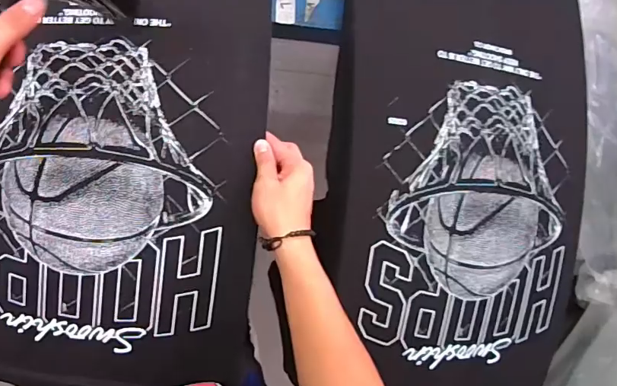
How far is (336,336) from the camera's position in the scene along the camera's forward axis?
1.458 feet

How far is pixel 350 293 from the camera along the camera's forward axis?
0.556m

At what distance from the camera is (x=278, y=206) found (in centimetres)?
46.8

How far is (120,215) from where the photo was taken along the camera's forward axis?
1.609 ft

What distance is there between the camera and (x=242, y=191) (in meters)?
0.515

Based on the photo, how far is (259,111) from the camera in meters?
0.517

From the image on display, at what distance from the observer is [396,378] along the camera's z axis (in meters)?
0.582
